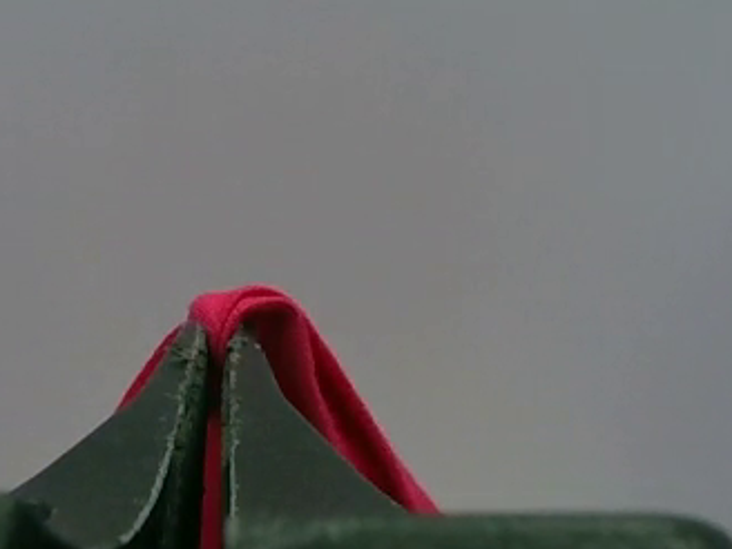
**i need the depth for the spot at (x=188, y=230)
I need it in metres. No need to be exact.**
Approximately 0.77 m.

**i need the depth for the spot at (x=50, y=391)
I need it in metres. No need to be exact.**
Approximately 0.78 m.

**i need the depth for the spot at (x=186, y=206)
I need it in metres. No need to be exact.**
Approximately 0.76 m.

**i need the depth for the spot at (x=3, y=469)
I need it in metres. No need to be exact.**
Approximately 0.78 m.

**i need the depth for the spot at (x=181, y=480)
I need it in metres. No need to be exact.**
Approximately 0.08 m.

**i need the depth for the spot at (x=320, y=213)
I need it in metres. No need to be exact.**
Approximately 0.81 m.

